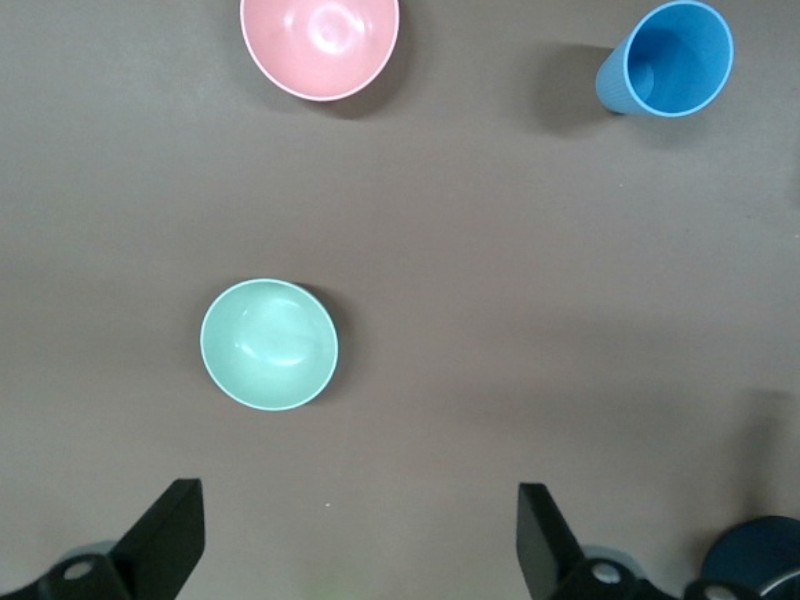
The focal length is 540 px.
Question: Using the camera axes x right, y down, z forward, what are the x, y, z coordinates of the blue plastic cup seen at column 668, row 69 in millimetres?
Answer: (241, -208, 476)

